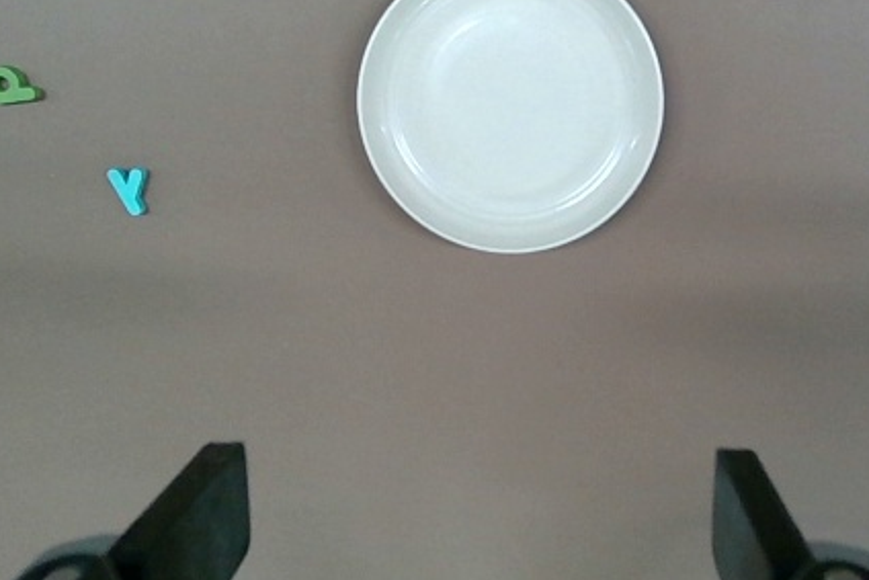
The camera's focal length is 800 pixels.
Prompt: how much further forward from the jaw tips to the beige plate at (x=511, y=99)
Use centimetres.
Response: 37.9 centimetres

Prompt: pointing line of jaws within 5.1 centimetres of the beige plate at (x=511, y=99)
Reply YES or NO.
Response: NO

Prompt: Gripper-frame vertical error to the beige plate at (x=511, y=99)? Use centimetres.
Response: 6.9 centimetres up

